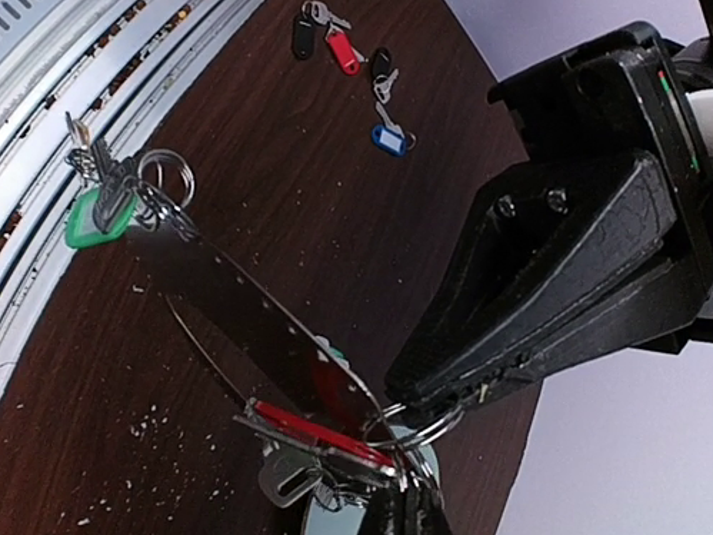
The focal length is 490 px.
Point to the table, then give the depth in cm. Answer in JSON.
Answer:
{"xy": [292, 152], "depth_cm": 41.2}

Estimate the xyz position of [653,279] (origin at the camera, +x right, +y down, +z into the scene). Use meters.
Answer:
(0.071, 0.004, 0.101)

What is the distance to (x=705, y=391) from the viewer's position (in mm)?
580

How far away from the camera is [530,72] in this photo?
5.06 inches

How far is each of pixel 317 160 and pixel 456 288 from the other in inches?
12.90

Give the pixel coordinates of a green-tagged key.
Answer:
[89,216]

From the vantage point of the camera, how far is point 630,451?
0.613 metres

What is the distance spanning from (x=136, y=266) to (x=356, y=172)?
0.761 feet

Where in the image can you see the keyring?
[117,199]

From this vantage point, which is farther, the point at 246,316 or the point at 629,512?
the point at 629,512

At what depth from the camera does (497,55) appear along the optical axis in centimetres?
69.8

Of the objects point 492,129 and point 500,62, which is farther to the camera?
point 500,62

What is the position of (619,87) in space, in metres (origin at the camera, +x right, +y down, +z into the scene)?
(0.060, -0.041, 0.095)

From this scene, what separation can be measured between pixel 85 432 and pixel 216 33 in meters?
0.318

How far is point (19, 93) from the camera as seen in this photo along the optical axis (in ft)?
0.826

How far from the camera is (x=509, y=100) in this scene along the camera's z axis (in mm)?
142

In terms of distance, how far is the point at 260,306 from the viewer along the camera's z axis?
119 mm

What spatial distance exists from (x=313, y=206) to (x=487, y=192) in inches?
11.67

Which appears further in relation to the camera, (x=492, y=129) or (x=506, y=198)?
(x=492, y=129)

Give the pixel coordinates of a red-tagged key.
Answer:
(309, 431)

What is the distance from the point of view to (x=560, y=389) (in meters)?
0.743
